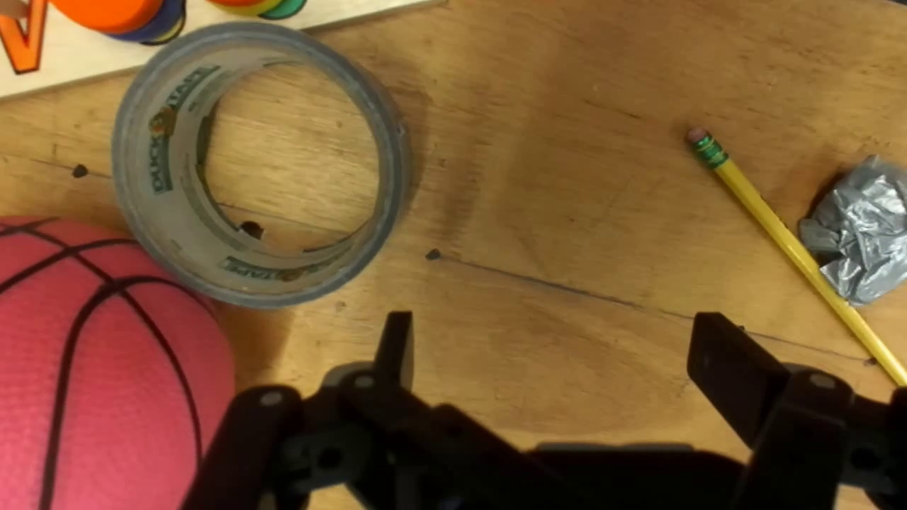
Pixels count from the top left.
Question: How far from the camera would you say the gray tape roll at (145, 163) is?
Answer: 16.8 cm

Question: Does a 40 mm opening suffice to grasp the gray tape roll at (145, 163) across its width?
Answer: no

